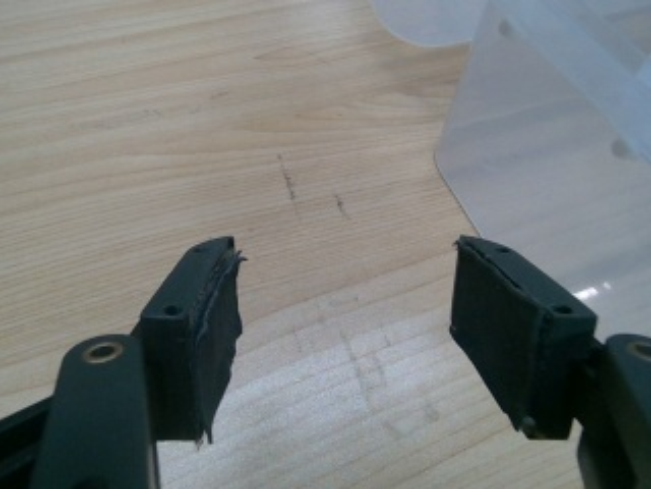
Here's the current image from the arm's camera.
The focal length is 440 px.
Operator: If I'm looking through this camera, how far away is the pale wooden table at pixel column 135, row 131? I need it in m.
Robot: around 0.234 meters
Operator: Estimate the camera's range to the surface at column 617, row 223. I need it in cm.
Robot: around 14.1 centimeters
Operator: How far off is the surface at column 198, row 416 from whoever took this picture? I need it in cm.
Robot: around 7.4 centimeters
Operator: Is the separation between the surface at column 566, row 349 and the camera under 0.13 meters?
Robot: yes
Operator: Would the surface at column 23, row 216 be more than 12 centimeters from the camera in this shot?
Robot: yes
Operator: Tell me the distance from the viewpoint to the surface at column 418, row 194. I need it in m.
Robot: around 0.223 meters
